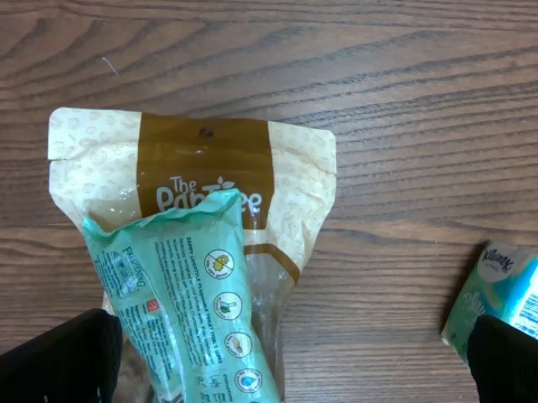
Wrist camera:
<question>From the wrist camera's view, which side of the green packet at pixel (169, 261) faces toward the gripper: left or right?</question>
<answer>Right.</answer>
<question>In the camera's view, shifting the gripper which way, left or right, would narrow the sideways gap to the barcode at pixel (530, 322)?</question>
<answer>Right.</answer>
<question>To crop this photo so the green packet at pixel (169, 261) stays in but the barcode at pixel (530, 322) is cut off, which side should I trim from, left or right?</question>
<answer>Right.</answer>
